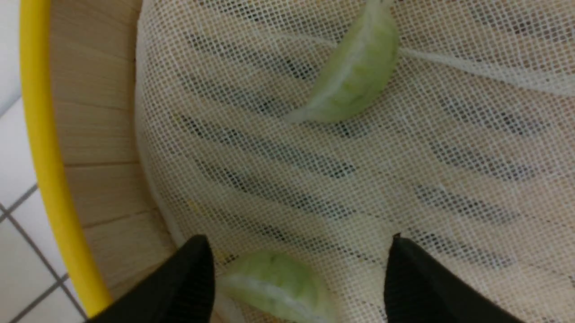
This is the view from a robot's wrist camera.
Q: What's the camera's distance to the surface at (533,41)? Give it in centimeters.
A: 11.7
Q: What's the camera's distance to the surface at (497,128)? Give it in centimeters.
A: 12.0
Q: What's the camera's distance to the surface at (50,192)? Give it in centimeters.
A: 9.7
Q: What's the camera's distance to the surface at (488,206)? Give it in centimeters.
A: 12.1
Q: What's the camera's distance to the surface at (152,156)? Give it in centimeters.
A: 13.6
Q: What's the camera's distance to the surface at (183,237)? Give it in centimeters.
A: 13.7
